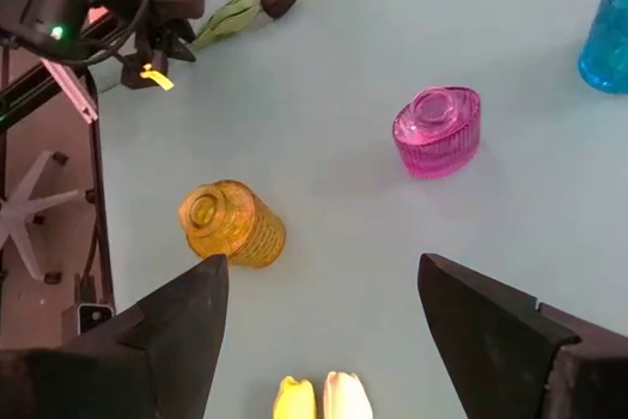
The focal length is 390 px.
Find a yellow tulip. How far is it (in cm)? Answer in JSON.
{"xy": [294, 401], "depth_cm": 31.0}
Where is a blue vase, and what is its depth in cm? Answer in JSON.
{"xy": [625, 64], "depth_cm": 28.3}
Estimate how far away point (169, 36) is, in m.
0.465
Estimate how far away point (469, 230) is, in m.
0.324
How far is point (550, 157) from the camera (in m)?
0.317
